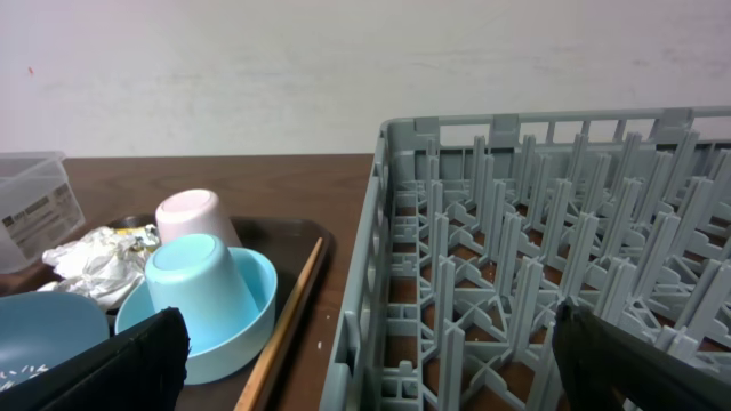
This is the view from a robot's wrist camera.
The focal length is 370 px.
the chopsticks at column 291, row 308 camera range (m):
0.304
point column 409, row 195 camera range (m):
0.463
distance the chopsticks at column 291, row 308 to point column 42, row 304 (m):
0.197
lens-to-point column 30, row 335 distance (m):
0.287
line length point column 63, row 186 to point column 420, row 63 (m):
0.501
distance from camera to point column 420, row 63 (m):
0.539
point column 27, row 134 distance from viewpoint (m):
0.714
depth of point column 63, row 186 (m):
0.460
